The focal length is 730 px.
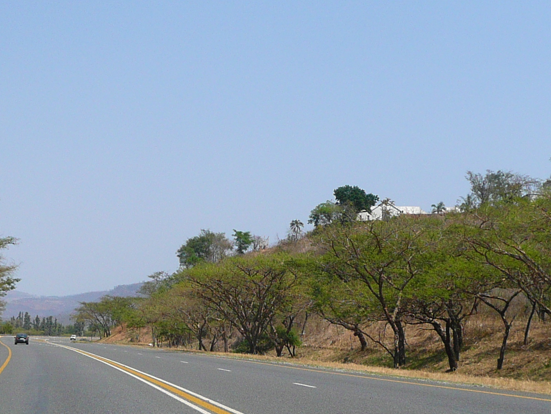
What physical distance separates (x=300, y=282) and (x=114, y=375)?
36807 millimetres

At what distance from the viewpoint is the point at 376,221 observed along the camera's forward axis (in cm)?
4596

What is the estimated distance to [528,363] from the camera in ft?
141

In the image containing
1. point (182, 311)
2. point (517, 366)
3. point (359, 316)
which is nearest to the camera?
point (517, 366)

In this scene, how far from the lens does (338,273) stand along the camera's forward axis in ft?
162

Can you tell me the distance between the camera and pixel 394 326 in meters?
45.1

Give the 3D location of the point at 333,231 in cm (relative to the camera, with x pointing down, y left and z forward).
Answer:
(171, -375, 4858)

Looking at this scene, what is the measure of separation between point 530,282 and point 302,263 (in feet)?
72.0

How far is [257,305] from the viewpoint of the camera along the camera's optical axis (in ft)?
209

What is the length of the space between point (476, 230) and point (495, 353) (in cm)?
1468

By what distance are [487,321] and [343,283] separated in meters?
12.5

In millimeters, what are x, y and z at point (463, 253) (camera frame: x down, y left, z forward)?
(2501, -9640, 38516)

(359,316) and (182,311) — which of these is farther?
(182,311)

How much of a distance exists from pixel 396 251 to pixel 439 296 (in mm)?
4934

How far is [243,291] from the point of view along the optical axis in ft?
210

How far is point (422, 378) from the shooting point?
24.1m

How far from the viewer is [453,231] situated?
4077cm

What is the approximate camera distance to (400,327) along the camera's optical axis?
1783 inches

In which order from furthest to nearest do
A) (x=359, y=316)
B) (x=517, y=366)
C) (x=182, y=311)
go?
(x=182, y=311) → (x=359, y=316) → (x=517, y=366)

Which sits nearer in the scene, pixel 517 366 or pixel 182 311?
pixel 517 366

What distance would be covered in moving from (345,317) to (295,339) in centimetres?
1415

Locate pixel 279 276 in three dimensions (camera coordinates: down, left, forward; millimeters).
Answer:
(5835, -307, 60641)
